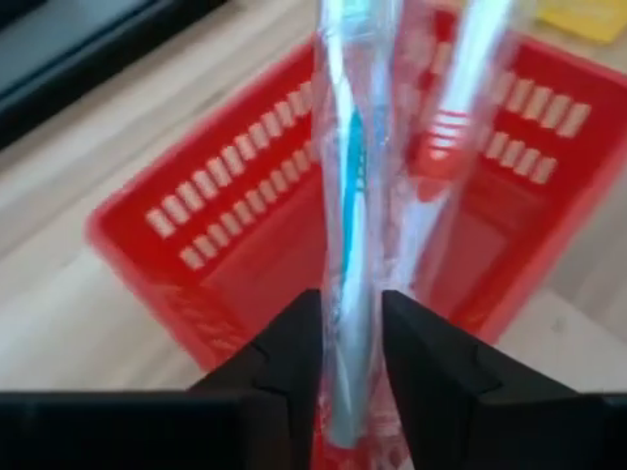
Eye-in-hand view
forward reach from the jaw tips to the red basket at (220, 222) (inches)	2.5
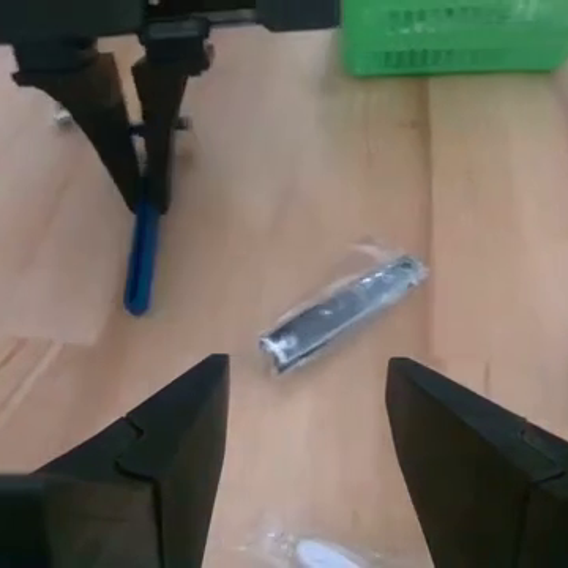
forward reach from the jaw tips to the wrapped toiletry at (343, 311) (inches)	3.7
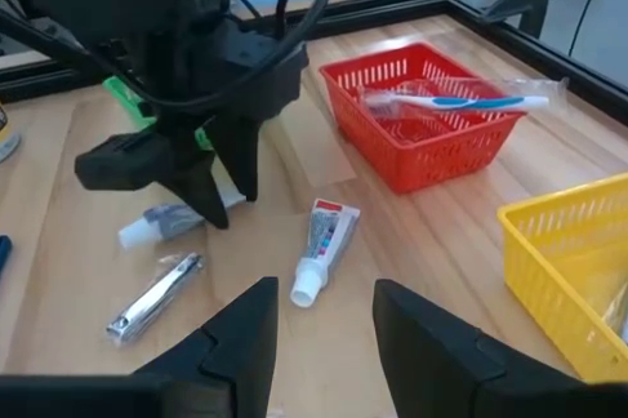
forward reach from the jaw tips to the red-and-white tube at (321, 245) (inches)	6.6
